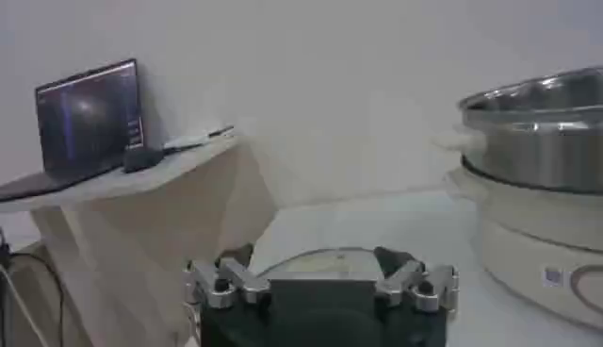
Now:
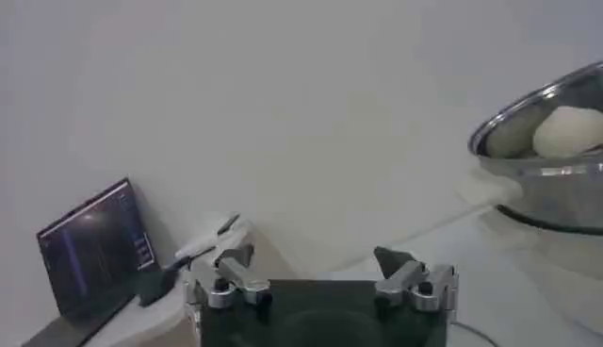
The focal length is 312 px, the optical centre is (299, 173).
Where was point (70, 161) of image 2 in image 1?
[82, 25]
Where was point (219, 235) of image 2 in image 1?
[210, 137]
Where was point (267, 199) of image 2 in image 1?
[263, 119]
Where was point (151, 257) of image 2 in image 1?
[140, 141]
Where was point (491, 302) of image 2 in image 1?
[430, 251]
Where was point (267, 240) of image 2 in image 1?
[252, 158]
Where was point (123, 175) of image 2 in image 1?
[130, 55]
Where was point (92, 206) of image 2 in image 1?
[95, 76]
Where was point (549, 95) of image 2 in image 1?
[549, 85]
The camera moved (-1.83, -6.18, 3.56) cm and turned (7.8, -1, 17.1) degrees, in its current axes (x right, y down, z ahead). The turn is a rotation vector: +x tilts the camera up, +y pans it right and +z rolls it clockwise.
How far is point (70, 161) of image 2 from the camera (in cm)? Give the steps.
Same point in image 1: (82, 25)
Lens distortion: small
Without the rotation = (82, 25) rotated by (-7.8, 1, -17.1) degrees = (72, 139)
Shift in y = 139 - 161 = -22 px
Pixels from centre = 139 - 173 = -34 px
Depth = (focal length × move down - pixels from centre × move ahead) / shift = (312 × (-6.18) - (-34) × 3.56) / (-22) = (-1928.16 - (-121.04)) / (-22) = -1807.12 / (-22) = 82.1 cm
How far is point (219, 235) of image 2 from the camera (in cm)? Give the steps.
Same point in image 1: (210, 137)
Lens distortion: small
Without the rotation = (210, 137) rotated by (-7.8, 1, -17.1) degrees = (216, 206)
Shift in y = 206 - 235 = -29 px
Pixels from centre = 206 - 173 = 33 px
Depth = (focal length × move down - pixels from centre × move ahead) / shift = (312 × (-6.18) - 33 × 3.56) / (-29) = (-1928.16 - 117.48) / (-29) = -2045.64 / (-29) = 70.5 cm
